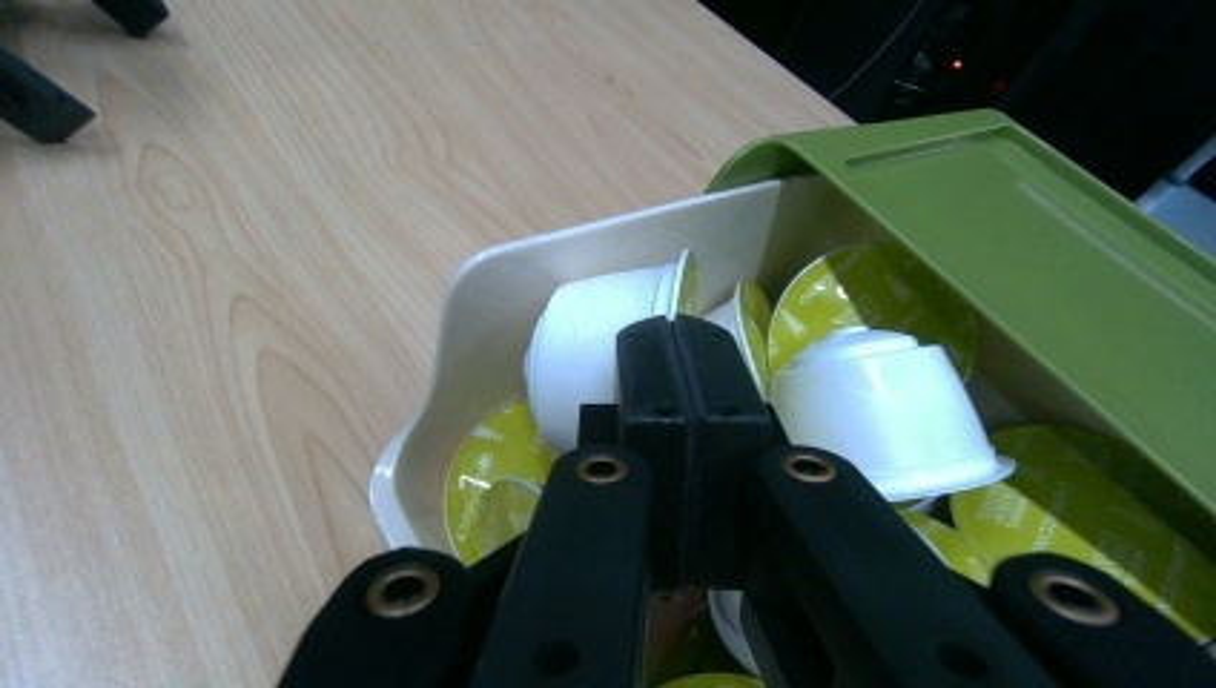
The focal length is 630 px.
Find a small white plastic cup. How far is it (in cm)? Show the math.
Location: (873, 402)
Edge pixels: (833, 337), (928, 497)
Apparent span = sqrt((928 - 833)^2 + (497 - 337)^2) = 186 px
True span ≈ 3.8 cm
Distance = focal length * true span / apparent span = 630 * 3.8 / 186 = 12.9 cm
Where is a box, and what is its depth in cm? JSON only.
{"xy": [1088, 288], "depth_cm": 15.4}
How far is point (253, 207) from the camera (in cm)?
26.1
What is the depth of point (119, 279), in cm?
22.0
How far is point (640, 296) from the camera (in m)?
0.137
